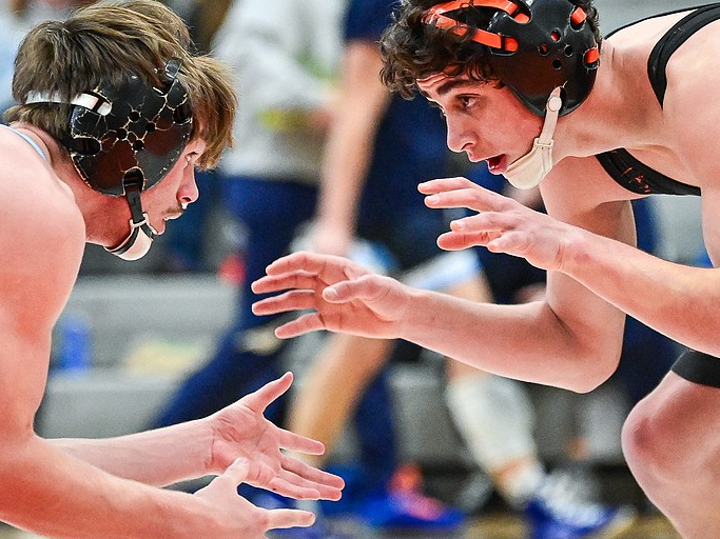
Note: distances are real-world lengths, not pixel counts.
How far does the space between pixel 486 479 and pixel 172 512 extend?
775 centimetres

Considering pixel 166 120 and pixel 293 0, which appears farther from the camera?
pixel 293 0

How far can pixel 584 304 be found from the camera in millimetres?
6122

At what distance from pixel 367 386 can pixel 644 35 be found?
5.88 m

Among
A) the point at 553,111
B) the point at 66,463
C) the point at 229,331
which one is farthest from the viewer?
the point at 229,331

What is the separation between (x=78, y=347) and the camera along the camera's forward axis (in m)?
14.0

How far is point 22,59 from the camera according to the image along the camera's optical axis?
512 cm

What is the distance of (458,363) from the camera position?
1137 cm

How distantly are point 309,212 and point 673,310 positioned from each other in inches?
265

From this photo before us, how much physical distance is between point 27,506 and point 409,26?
1.54 meters

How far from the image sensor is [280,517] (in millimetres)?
4835

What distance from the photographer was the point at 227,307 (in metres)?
14.4

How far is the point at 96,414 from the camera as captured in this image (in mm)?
13269

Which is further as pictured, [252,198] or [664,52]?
[252,198]

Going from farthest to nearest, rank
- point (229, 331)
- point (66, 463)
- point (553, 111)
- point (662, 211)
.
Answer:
point (662, 211)
point (229, 331)
point (553, 111)
point (66, 463)

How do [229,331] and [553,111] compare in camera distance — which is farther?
[229,331]

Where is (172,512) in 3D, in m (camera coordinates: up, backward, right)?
(-0.38, -4.70, -0.29)

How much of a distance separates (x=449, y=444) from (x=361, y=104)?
7.89ft

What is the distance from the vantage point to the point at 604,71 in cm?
564

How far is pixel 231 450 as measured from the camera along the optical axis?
5569mm

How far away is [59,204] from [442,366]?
8.31m

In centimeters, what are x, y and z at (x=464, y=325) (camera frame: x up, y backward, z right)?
(-11, -605, 21)

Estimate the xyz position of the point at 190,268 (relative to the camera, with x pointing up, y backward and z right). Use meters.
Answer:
(0.00, -15.12, -0.85)
